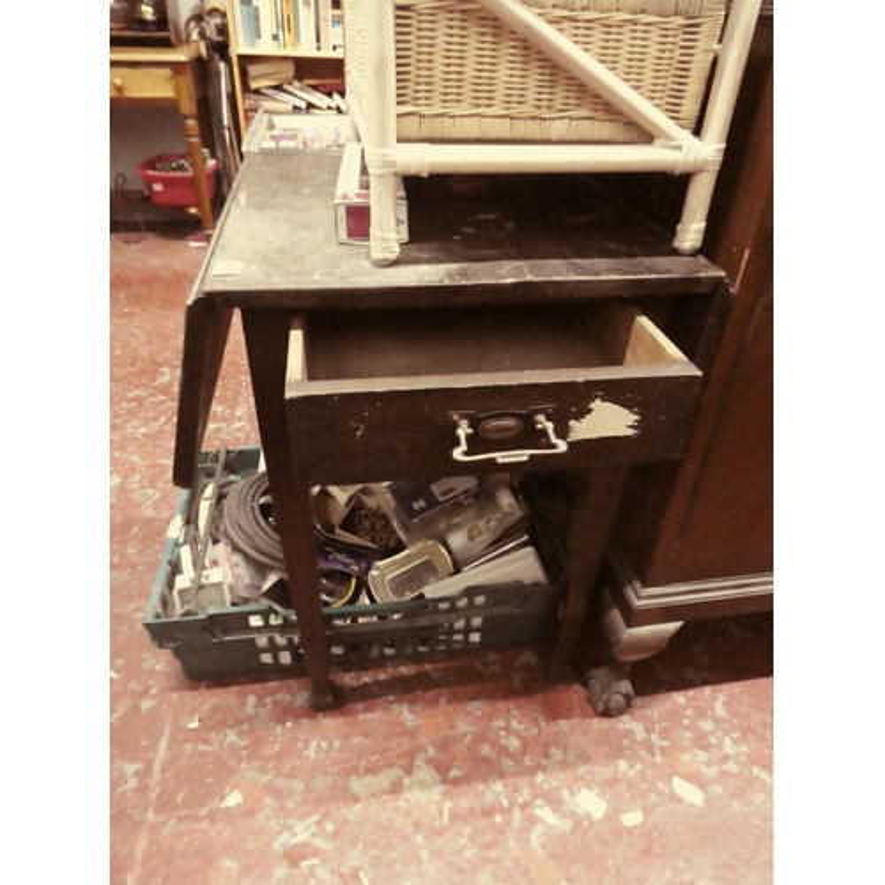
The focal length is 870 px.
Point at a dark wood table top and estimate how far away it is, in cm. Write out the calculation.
Position in the image: (441, 246)
Opposite edges: (213, 241), (723, 273)
Span in the image = sqrt((723 - 213)**2 + (273 - 241)**2) = 511 px
Actual span ~ 56.7 cm
Distance = focal length * actual span / span in the image = 870 * 56.7 / 511 = 96.5 cm
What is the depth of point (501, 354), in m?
1.055
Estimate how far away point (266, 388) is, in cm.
94.6
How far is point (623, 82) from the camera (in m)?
0.898
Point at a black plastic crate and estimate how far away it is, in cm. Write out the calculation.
Position in the image: (344, 625)
Opposite edges: (149, 611), (553, 629)
Span in the image = sqrt((553 - 149)**2 + (629 - 611)**2) = 404 px
Actual span ~ 57.8 cm
Distance = focal length * actual span / span in the image = 870 * 57.8 / 404 = 124.5 cm
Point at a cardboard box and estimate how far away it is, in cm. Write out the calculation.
Position in the image: (360, 199)
Opposite edges: (344, 146), (400, 241)
Span in the image = sqrt((400 - 344)**2 + (241 - 146)**2) = 110 px
Actual span ~ 12.4 cm
Distance = focal length * actual span / span in the image = 870 * 12.4 / 110 = 98.1 cm
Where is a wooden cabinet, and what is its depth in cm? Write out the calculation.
Position in the image: (733, 429)
Opposite edges: (616, 710), (770, 15)
Span in the image = sqrt((770 - 616)**2 + (710 - 15)**2) = 712 px
Actual span ~ 87.7 cm
Distance = focal length * actual span / span in the image = 870 * 87.7 / 712 = 107.2 cm
